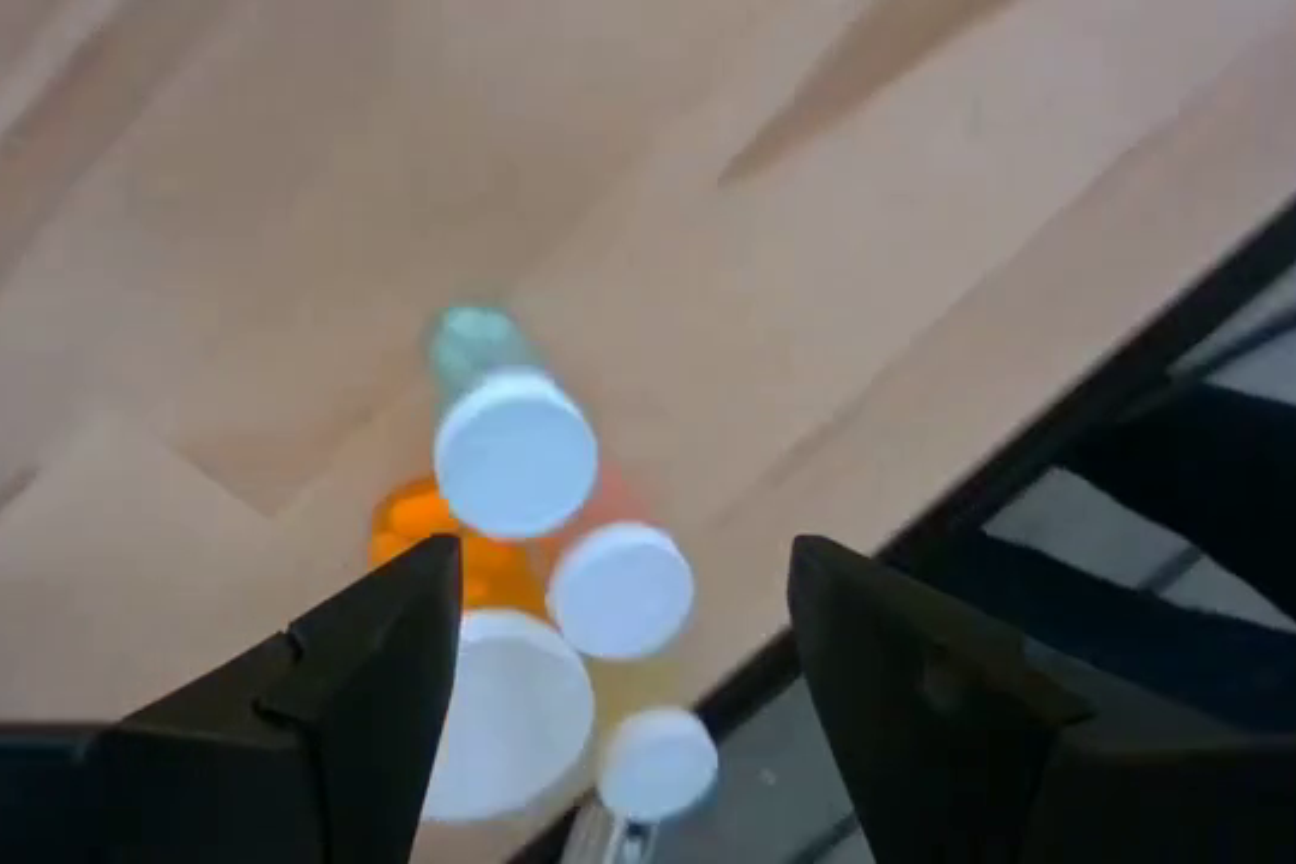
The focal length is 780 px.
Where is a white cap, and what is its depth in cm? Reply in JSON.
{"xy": [512, 433], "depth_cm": 13.4}
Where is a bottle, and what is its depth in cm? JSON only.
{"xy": [512, 747], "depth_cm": 15.9}
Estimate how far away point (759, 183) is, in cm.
18.2
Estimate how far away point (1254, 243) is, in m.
0.218
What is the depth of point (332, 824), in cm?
6.0
